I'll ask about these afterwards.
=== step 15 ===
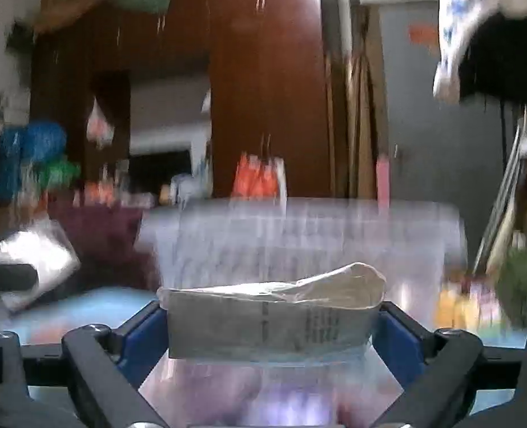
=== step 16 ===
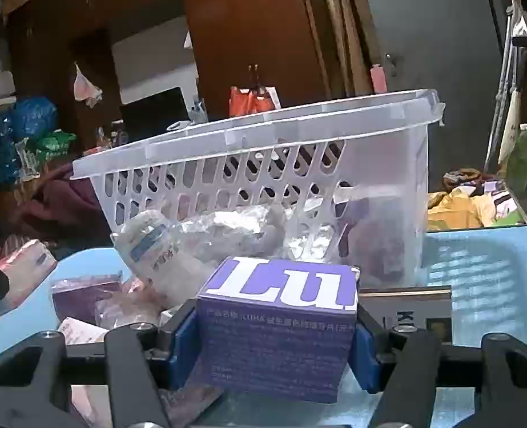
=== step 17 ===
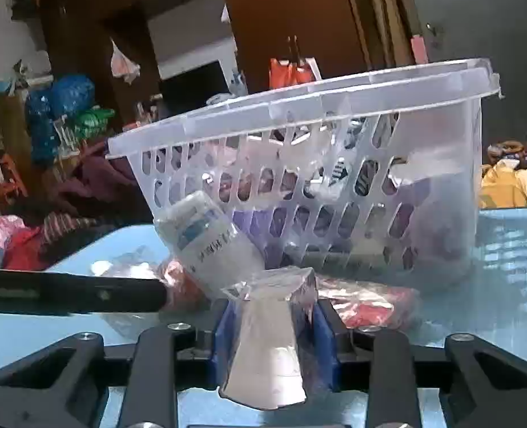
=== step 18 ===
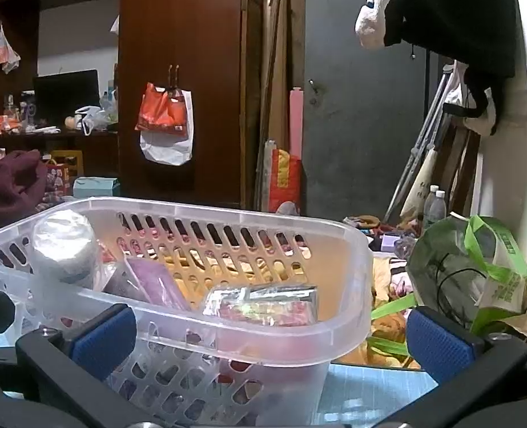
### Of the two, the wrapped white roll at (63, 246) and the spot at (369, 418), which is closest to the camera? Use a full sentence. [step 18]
Looking at the wrapped white roll at (63, 246) and the spot at (369, 418), what sits nearer the lens is the wrapped white roll at (63, 246).

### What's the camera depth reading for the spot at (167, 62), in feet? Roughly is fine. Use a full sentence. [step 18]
From the look of it, the spot at (167, 62) is 8ft from the camera.

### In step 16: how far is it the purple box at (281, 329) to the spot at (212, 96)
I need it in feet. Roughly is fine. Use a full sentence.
The estimated distance from the spot at (212, 96) to the purple box at (281, 329) is 9ft.

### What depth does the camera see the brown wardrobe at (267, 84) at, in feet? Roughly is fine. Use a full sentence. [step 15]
The brown wardrobe at (267, 84) lies at roughly 8ft from the camera.

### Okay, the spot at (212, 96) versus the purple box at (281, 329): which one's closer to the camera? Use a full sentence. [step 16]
Checking the spot at (212, 96) against the purple box at (281, 329), the one with less depth is the purple box at (281, 329).

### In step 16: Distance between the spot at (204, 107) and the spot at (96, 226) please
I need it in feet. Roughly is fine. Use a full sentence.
Measured point to point, the spot at (204, 107) and the spot at (96, 226) are 6ft apart.

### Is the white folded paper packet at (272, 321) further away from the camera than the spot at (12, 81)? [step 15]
No

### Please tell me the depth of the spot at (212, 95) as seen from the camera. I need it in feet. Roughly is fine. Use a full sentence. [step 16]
The camera is separated from the spot at (212, 95) by 9ft.

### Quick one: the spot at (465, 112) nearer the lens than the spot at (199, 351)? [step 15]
No

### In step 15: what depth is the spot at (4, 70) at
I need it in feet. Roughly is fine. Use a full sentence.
The distance from the camera to the spot at (4, 70) is 11ft.

